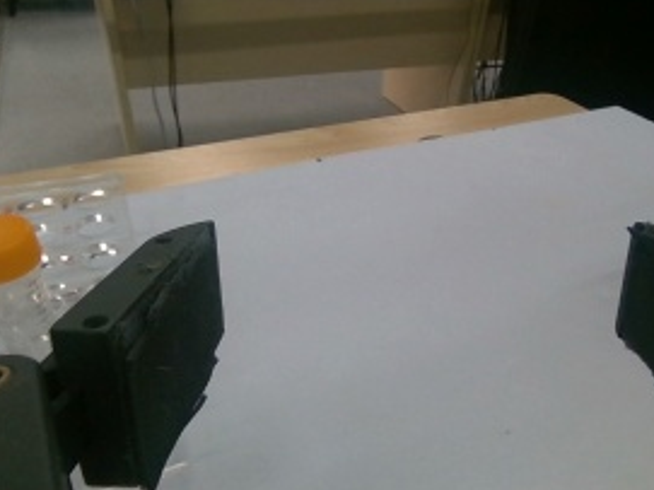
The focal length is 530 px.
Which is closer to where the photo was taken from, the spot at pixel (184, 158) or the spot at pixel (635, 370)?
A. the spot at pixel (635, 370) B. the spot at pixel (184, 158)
A.
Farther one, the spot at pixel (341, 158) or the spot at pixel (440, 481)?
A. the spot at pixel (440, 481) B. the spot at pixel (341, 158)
B.
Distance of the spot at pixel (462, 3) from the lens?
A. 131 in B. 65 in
B.
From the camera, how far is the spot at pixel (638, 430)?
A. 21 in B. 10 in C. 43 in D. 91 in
B.
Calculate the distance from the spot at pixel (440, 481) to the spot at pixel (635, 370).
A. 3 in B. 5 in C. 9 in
B.
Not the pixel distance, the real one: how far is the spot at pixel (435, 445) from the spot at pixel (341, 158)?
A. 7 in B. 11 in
B.
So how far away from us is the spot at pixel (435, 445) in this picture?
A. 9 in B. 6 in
A.
